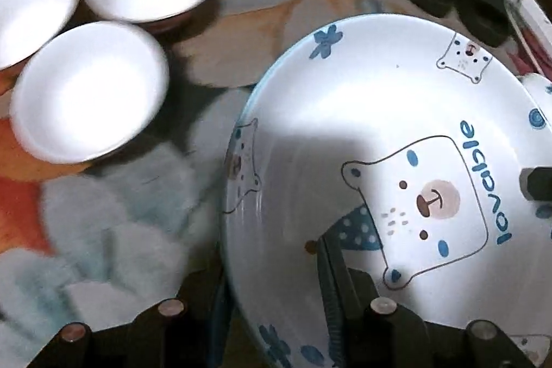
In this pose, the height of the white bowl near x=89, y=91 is 4.7 cm.
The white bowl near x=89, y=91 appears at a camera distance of 22.1 cm.
